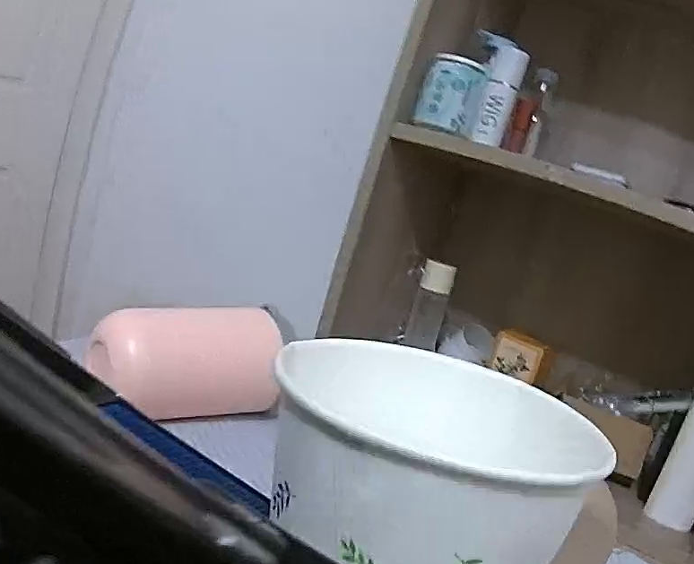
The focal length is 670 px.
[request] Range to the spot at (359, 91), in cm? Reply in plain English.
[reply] The spot at (359, 91) appears at a camera distance of 111.9 cm.
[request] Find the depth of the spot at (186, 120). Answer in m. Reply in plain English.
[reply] The camera is separated from the spot at (186, 120) by 1.299 m.
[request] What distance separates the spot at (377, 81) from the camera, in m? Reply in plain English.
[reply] The depth of the spot at (377, 81) is 1.102 m.
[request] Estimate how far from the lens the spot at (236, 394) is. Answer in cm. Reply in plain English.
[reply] The spot at (236, 394) has a depth from the camera of 35.9 cm.
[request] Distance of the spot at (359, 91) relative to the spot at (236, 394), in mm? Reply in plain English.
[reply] The distance of the spot at (236, 394) from the spot at (359, 91) is about 857 mm.
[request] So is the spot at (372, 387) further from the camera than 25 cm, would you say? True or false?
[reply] false
